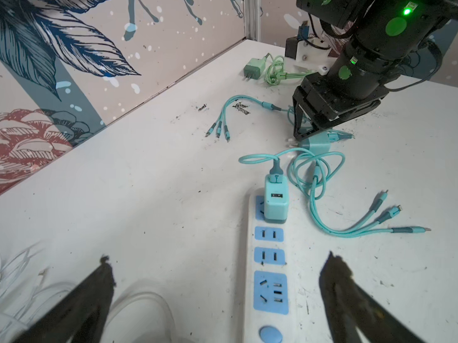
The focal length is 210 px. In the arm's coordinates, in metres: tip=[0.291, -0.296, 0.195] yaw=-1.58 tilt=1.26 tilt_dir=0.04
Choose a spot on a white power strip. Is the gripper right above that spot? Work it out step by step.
White power strip: pixel (270, 304)
Spot straight below the gripper: (239, 334)
Error right in the picture ≈ 0.035 m
Error up in the picture ≈ 0.017 m
Picture right, in the arm's axes = (cos(yaw), sin(yaw)) = (cos(-1.58), sin(-1.58)) = (-0.009, -1.000)
Picture up, in the arm's axes = (-sin(yaw), cos(yaw)) = (1.000, -0.009)
Move = error right * picture right + error up * picture up = 0.035 * (-0.009, -1.000) + 0.017 * (1.000, -0.009) = (0.017, -0.035) m
Target = tip + move = (0.291, -0.296) + (0.017, -0.035) = (0.308, -0.331) m
Length of the move = sqrt(0.017^2 + (-0.035)^2) = 0.039 m
Lined up (within 0.02 m)? 0.039 >= 0.02, so no
